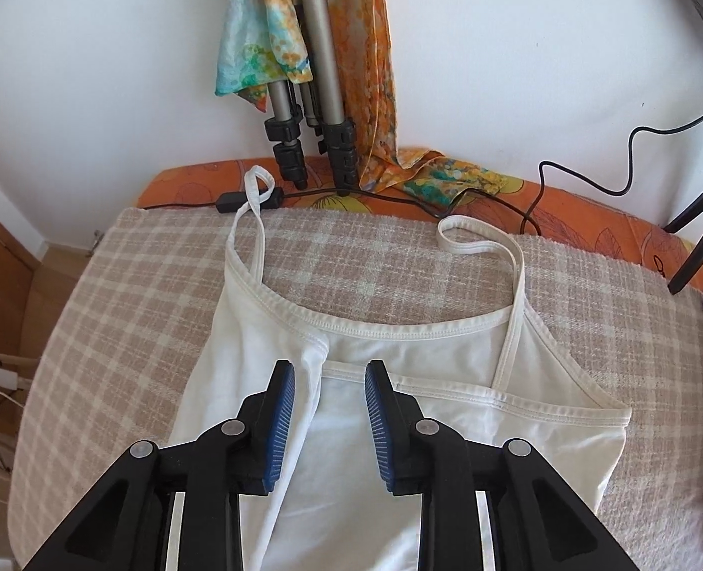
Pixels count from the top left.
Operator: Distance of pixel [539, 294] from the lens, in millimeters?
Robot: About 195 mm
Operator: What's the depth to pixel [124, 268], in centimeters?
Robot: About 26.7 cm
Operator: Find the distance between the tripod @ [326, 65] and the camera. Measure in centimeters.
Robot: About 17.0 cm
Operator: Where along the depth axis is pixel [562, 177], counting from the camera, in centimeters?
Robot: About 24.0 cm
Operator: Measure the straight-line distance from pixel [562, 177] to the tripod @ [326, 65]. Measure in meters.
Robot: About 0.240 m
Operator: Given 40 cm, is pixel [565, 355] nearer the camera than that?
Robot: Yes
